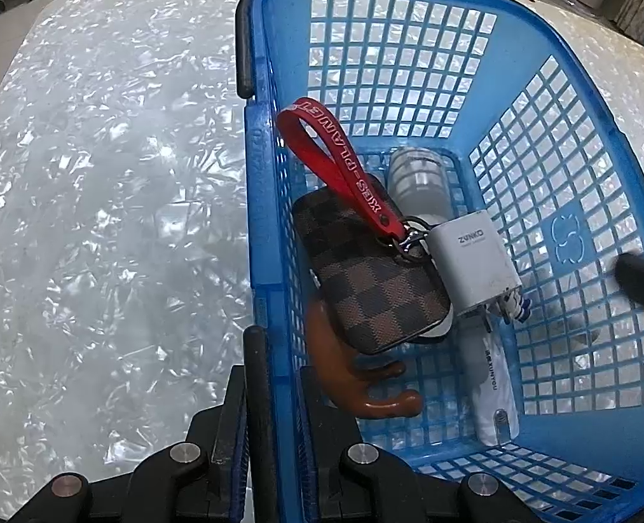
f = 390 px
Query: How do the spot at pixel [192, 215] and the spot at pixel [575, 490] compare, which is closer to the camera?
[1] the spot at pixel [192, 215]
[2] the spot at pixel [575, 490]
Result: 2
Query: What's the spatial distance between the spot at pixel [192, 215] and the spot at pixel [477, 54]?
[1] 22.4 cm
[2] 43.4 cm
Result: 1
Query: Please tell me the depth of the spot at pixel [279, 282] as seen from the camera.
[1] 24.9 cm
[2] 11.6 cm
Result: 2
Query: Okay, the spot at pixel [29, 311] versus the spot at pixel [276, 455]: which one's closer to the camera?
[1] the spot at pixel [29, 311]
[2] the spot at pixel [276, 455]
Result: 2
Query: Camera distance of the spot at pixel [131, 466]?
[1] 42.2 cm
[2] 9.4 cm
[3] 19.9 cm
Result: 3
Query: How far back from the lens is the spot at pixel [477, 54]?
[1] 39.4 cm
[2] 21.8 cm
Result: 2
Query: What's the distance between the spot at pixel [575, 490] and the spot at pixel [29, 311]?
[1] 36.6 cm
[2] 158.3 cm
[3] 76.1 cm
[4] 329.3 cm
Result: 1
